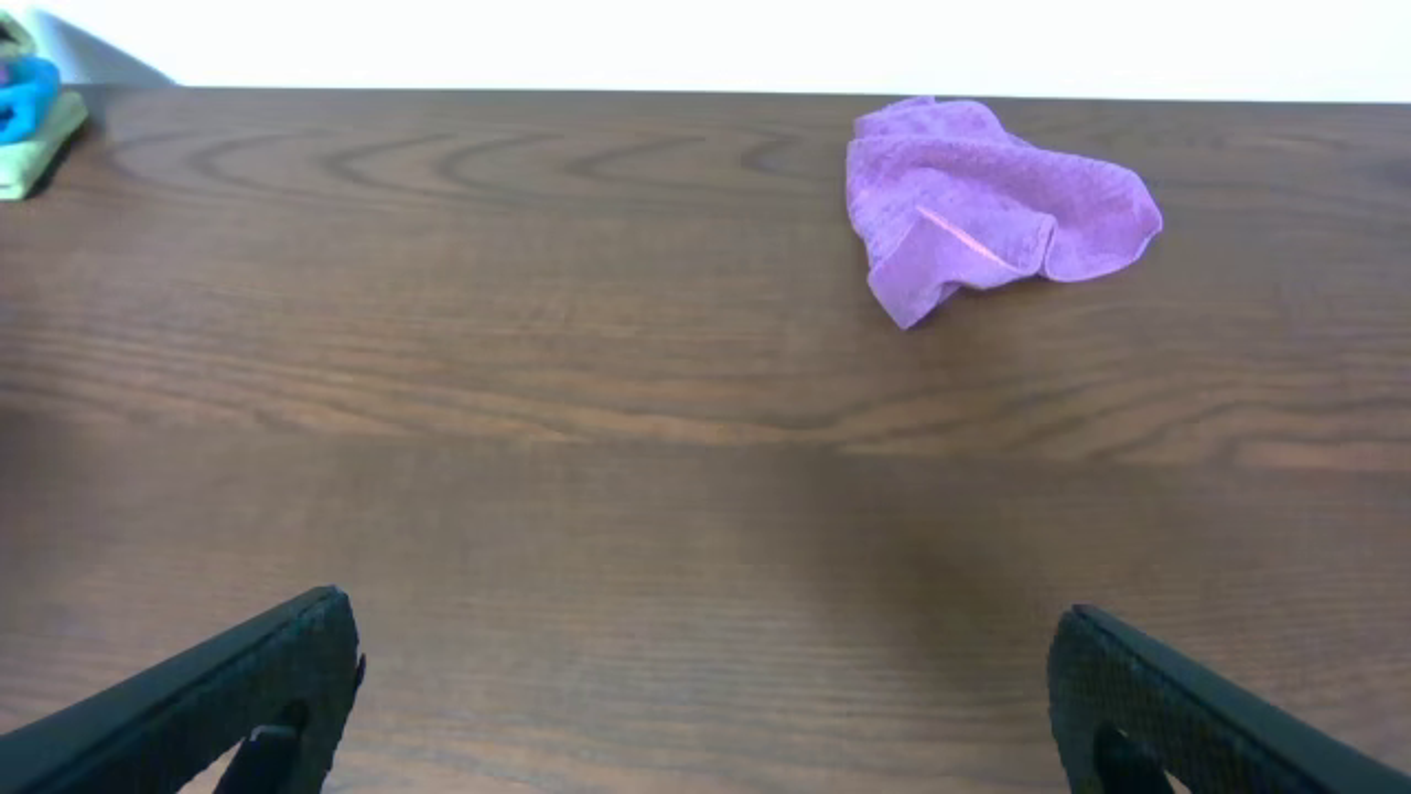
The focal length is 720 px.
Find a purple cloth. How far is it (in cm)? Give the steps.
Location: (982, 210)
Endpoints: (855, 227), (1102, 162)
Apparent span = sqrt((1102 - 855)**2 + (227 - 162)**2) = 255 px
Actual span ~ 16.7 cm
Depth = focal length * actual span / apparent span = 720 * 16.7 / 255 = 47.2 cm
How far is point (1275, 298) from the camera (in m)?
0.467
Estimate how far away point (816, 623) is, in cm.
35.3
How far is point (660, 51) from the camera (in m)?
0.612
